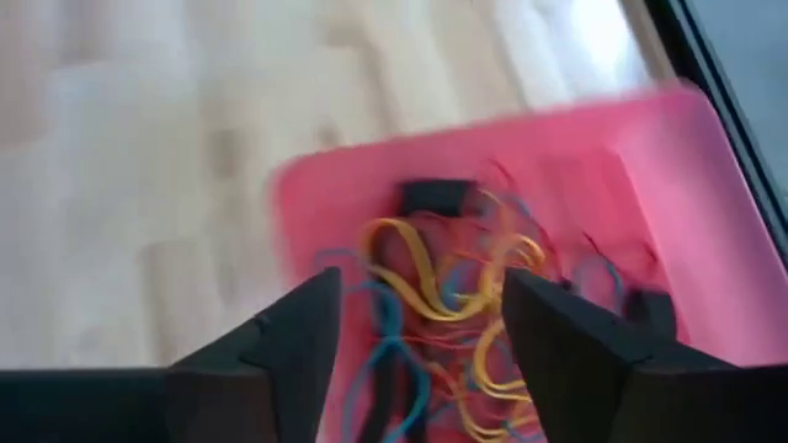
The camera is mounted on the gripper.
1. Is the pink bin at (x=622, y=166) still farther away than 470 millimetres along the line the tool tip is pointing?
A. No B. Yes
A
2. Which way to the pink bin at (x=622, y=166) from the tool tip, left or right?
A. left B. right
B
